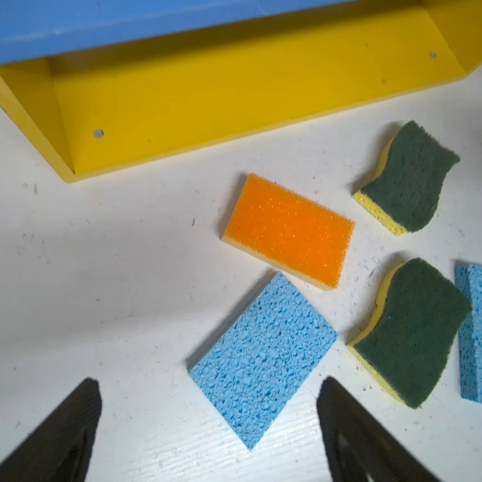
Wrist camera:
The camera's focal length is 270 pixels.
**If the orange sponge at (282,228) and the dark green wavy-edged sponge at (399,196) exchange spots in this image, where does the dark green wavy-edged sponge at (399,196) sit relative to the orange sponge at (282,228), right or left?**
left

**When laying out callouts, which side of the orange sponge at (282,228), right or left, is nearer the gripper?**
left

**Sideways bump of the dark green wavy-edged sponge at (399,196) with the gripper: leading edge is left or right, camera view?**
right

